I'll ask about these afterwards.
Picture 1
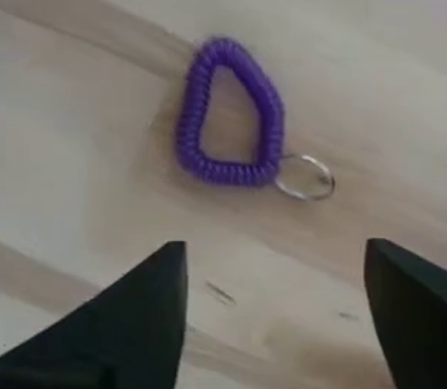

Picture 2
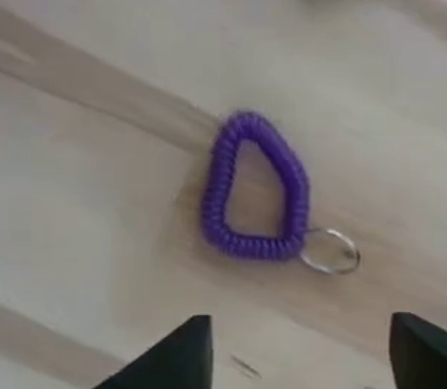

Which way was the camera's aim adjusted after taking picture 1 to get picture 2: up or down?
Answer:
Up.
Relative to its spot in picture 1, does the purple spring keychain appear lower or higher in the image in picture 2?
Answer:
Lower.
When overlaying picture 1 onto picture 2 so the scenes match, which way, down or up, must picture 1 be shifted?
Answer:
Down.
